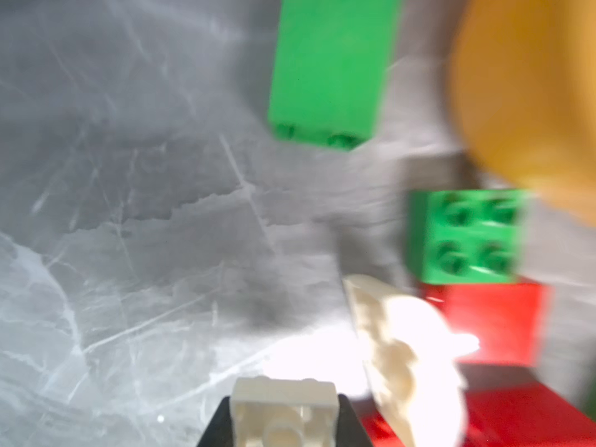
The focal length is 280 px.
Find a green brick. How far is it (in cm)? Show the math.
Position in the image: (334, 35)
Endpoints: (275, 61), (384, 76)
Apparent span = sqrt((384 - 275)^2 + (76 - 61)^2) = 110 px
Actual span ≈ 3.0 cm
Depth = focal length * actual span / apparent span = 280 * 3.0 / 110 = 7.6 cm
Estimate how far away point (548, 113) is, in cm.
6.1
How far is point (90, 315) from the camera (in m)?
0.126
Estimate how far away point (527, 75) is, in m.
0.062
